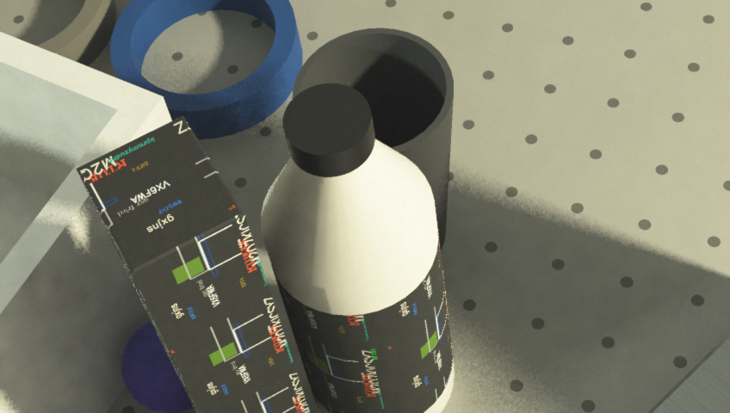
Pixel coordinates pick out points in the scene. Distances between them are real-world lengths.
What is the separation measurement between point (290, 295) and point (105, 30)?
0.925ft

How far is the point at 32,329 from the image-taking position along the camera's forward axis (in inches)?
21.83

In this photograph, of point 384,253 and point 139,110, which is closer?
point 384,253

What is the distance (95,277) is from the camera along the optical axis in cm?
58.4

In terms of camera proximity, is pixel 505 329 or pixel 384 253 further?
pixel 505 329

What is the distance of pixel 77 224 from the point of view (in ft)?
1.82

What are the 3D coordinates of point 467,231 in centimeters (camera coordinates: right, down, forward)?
(4.9, 1.2, 66.9)

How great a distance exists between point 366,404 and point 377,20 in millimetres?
244

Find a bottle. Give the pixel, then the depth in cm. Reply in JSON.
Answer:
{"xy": [358, 261], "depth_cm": 49.7}

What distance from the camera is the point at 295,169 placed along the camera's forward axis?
48.9 cm

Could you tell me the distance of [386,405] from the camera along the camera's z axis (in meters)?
0.58

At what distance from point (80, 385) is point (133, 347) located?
0.03 metres

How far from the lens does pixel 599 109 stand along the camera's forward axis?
0.70 metres

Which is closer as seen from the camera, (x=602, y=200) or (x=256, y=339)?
(x=256, y=339)

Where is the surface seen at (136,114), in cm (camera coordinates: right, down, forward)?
(-9.4, -3.8, 57.6)

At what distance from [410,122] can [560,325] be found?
0.12 metres

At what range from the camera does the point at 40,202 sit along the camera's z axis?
70.1 centimetres

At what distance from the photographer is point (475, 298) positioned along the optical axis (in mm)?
649
